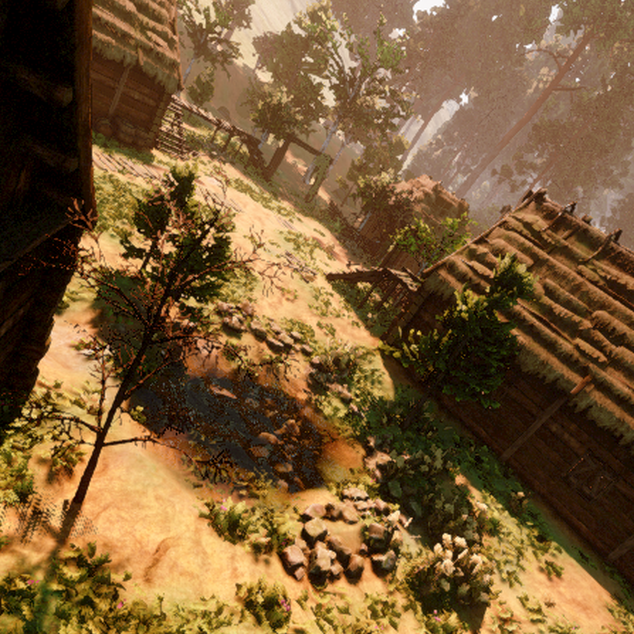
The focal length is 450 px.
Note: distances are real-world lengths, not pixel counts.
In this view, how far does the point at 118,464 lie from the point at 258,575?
327cm

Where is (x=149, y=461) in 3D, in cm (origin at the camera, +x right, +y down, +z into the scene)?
(-320, 282, 871)

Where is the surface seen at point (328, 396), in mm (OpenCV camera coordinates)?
(396, 2618, 14525)

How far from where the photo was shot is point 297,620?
7275 millimetres

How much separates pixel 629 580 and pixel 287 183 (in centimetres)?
3246

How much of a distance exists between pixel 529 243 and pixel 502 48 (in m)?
67.0

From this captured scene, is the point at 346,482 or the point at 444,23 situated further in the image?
the point at 444,23

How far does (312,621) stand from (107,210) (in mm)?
13685

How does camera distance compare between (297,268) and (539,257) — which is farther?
(297,268)

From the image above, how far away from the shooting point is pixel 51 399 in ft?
28.2

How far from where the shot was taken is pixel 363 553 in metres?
9.43

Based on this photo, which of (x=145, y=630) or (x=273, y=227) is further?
(x=273, y=227)

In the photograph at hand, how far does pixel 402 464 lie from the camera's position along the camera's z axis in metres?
12.0

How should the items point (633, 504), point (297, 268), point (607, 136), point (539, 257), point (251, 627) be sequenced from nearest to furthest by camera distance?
point (251, 627)
point (633, 504)
point (539, 257)
point (297, 268)
point (607, 136)

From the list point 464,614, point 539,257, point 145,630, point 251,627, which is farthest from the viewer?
point 539,257

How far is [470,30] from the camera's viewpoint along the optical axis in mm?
66932

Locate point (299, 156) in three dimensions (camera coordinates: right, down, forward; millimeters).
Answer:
(-1805, -18159, 53611)

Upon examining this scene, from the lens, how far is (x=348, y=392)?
14.7 meters

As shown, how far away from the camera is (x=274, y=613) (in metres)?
6.92

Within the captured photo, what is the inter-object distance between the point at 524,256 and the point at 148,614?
1546 centimetres

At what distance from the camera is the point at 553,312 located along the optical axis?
1487 centimetres

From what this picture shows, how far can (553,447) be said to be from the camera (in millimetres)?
13834

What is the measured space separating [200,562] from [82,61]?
7.12 meters
